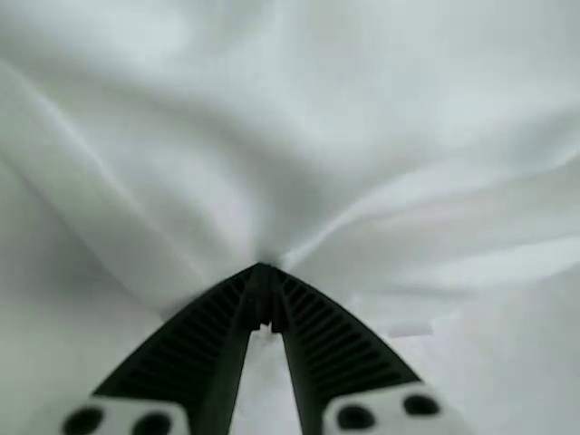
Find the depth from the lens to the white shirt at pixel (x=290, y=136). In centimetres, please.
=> I'd estimate 13.2cm.
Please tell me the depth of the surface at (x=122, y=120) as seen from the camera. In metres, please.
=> The surface at (x=122, y=120) sits about 0.129m away.
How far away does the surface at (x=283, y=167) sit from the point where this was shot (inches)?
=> The depth is 5.4in.
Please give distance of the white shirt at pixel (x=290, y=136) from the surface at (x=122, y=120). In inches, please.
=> Roughly 2.1in.
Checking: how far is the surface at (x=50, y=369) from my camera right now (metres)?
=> Estimated at 0.129m.
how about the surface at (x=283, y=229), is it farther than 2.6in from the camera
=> yes
